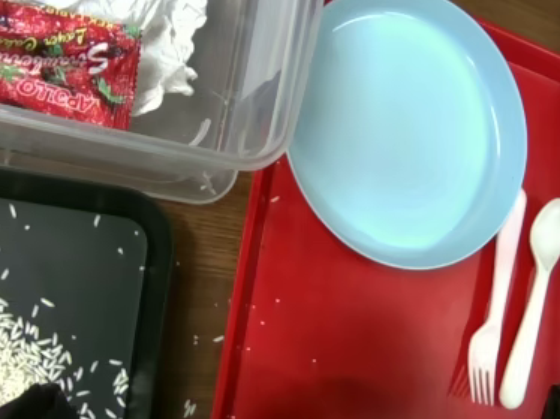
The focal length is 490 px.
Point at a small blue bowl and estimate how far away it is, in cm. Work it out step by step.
Position in the image: (409, 151)
Edge pixels: (382, 262), (445, 0)
Size in the image = √((445 − 382)² + (262 − 0)²) = 269 px
True size ≈ 18.2 cm
Depth = focal length × true size / size in the image = 490 × 18.2 / 269 = 33.2 cm
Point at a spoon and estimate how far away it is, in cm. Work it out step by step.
Position in the image: (550, 226)
Edge pixels: (513, 407), (554, 199)
Size in the image = √((554 − 513)² + (407 − 199)²) = 212 px
True size ≈ 15.6 cm
Depth = focal length × true size / size in the image = 490 × 15.6 / 212 = 36.1 cm
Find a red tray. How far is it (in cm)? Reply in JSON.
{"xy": [349, 331], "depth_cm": 31.0}
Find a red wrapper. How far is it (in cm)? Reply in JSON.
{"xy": [44, 59], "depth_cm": 22.1}
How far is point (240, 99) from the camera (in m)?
0.271
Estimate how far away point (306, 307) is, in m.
0.300
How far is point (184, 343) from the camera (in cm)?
27.4
